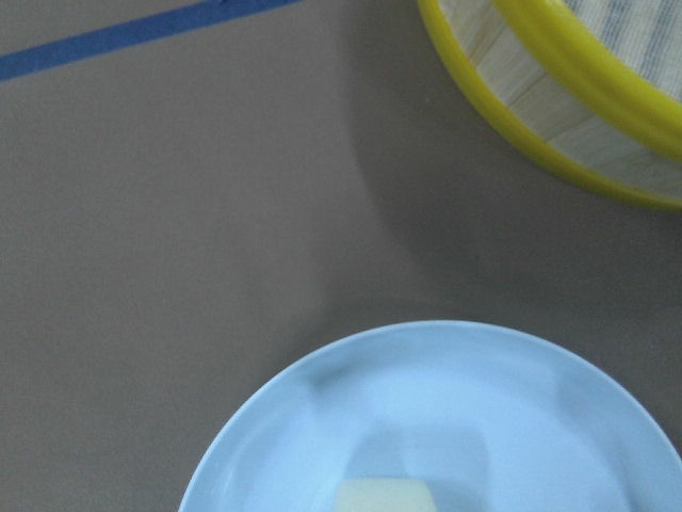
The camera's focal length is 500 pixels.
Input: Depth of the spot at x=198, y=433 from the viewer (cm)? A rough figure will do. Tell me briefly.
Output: 19 cm, roughly.
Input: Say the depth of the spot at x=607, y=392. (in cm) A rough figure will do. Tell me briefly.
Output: The camera is 17 cm from the spot at x=607, y=392.
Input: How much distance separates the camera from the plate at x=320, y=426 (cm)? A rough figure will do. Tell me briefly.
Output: 18 cm.
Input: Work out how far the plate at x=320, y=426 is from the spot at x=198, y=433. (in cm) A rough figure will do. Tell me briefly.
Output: roughly 5 cm
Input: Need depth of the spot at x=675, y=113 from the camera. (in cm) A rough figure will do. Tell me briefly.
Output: 12 cm or so.
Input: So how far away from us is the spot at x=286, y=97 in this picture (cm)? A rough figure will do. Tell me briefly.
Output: It's about 19 cm away.
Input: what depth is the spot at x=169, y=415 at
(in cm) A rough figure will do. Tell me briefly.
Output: I'd estimate 19 cm.
